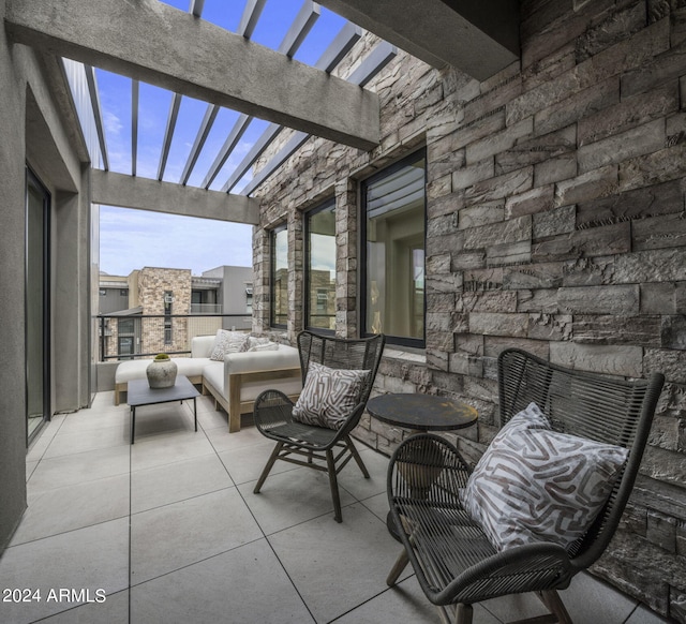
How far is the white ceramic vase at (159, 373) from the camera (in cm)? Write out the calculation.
Edge pixels: (145, 373), (177, 373)
Physical span ≈ 30.6 cm
Apparent span = 177 − 145 = 32 px
Focal length ≈ 340 px
Distance = focal length × physical span / apparent span = 340 × 30.6 / 32 = 325.1 cm
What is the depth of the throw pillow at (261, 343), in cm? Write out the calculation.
Edge pixels: (248, 343), (279, 346)
Physical span ≈ 35.7 cm
Apparent span = √((279 − 248)² + (346 − 343)²) = 31 px
Distance = focal length × physical span / apparent span = 340 × 35.7 / 31 = 391.5 cm
